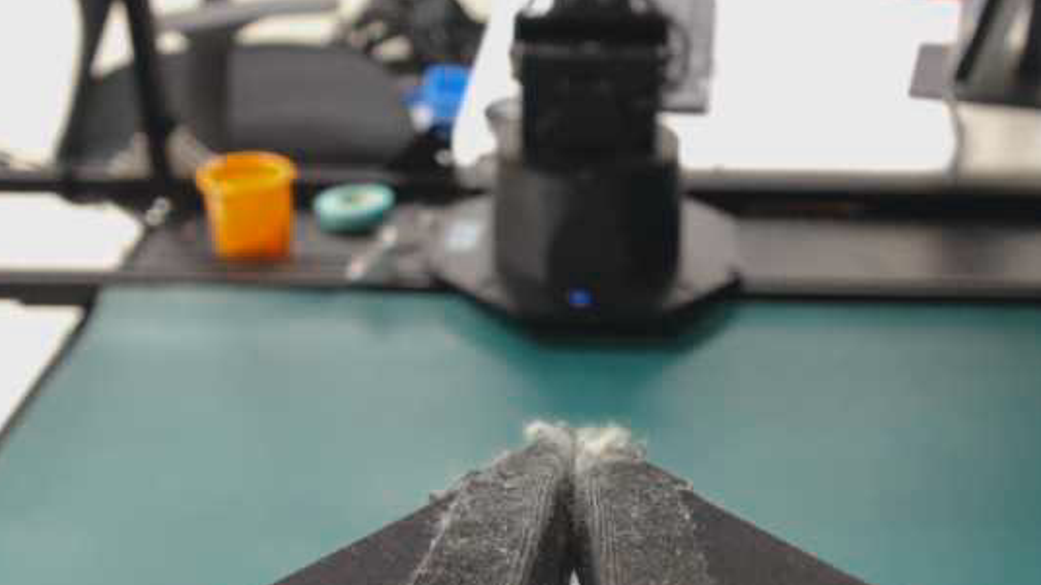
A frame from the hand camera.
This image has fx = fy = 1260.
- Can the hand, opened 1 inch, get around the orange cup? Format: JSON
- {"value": false}
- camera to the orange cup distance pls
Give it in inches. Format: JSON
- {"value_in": 33.0}
